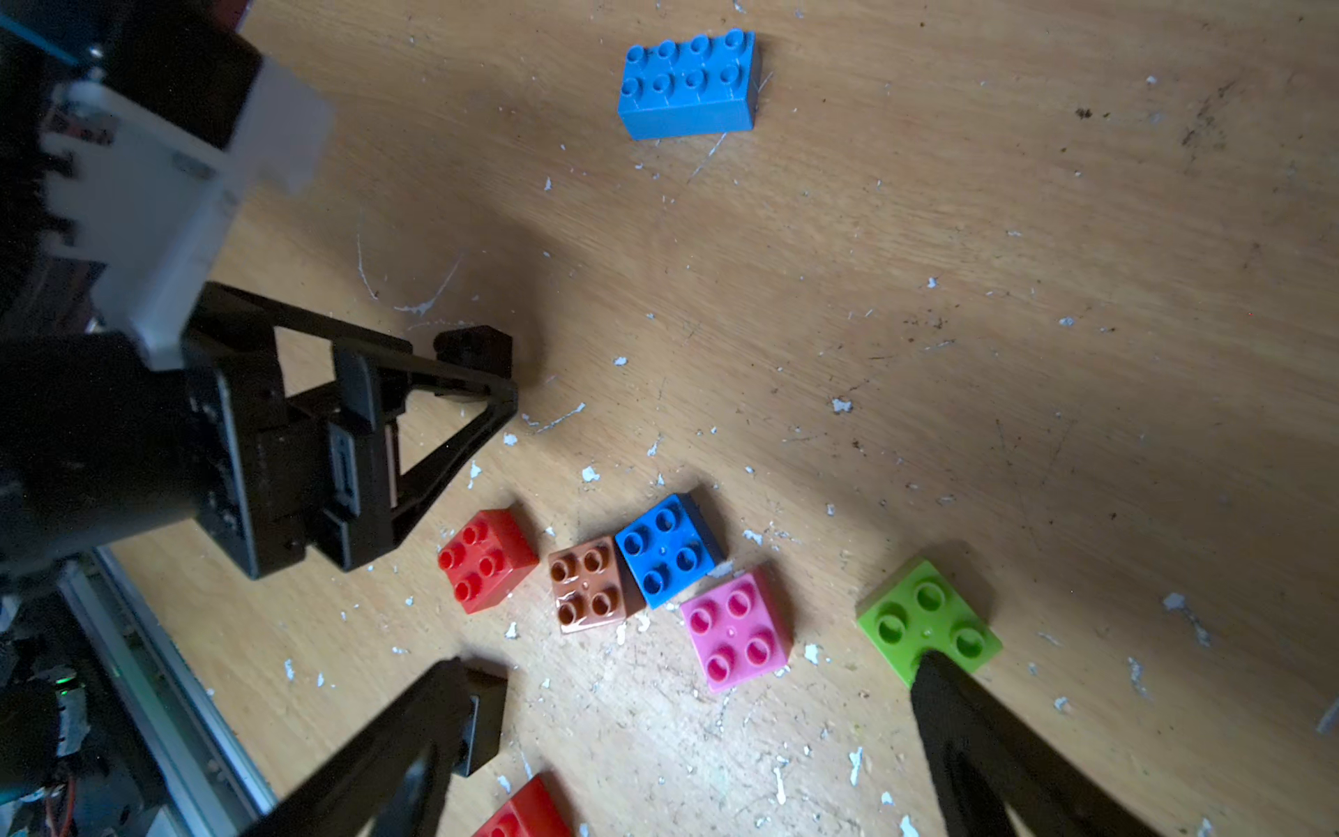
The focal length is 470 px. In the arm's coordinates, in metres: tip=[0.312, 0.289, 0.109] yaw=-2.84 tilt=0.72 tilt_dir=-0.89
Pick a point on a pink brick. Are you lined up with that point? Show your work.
Pink brick: pixel (735, 627)
Spot straight below the gripper: (747, 609)
Gap right in the picture ≈ -0.005 m
Gap up in the picture ≈ -0.007 m
Picture right, in the arm's axes = (cos(yaw), sin(yaw)) = (cos(-2.84), sin(-2.84)) = (-0.955, -0.297)
Picture up, in the arm's axes = (-sin(yaw), cos(yaw)) = (0.297, -0.955)
Move = gap right × picture right + gap up × picture up = -0.005 × (-0.955, -0.297) + (-0.007) × (0.297, -0.955) = (0.003, 0.008) m
Target = tip + move = (0.312, 0.289) + (0.003, 0.008) = (0.315, 0.297) m
Length of the move = √(0.003² + 0.008²) = 0.009 m
Lined up (within 0.02 m)? 0.009 < 0.02, so yes
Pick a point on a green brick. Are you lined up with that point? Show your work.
Green brick: pixel (923, 620)
Spot straight below the gripper: (747, 609)
Gap right in the picture ≈ 0.057 m
Gap up in the picture ≈ 0.000 m
Picture right, in the arm's axes = (cos(yaw), sin(yaw)) = (cos(-2.84), sin(-2.84)) = (-0.955, -0.297)
Picture up, in the arm's axes = (-sin(yaw), cos(yaw)) = (0.297, -0.955)
Move = gap right × picture right + gap up × picture up = 0.057 × (-0.955, -0.297) + 0.000 × (0.297, -0.955) = (-0.054, -0.017) m
Target = tip + move = (0.312, 0.289) + (-0.054, -0.017) = (0.258, 0.272) m
Length of the move = √((-0.054)² + (-0.017)²) = 0.057 m
Lined up (within 0.02 m)? 0.057 ≥ 0.02, so no
